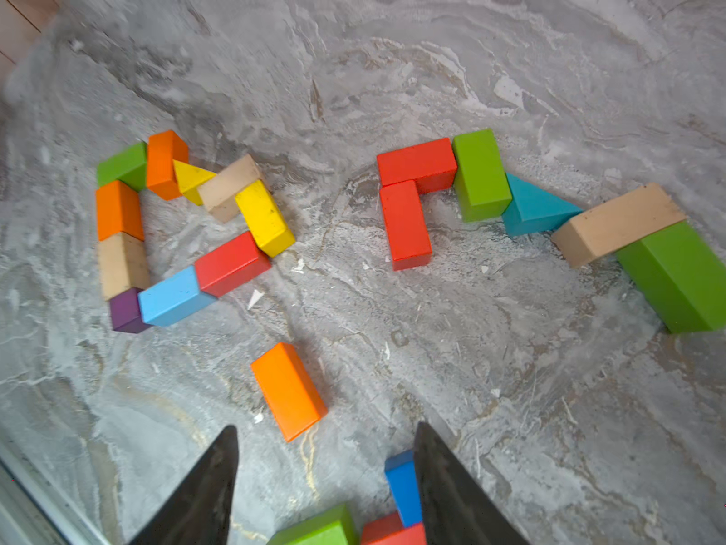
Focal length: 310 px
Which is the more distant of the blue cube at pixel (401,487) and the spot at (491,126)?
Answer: The spot at (491,126) is deeper.
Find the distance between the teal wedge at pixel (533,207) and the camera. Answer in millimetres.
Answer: It's roughly 236 millimetres from the lens.
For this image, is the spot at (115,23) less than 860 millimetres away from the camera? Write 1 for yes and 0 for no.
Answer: 1
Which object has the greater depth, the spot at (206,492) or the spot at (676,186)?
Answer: The more distant is the spot at (676,186).
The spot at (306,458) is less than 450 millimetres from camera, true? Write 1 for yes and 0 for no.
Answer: 1
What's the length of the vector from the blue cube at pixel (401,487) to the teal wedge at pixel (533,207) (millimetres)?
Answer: The distance is about 200 millimetres.
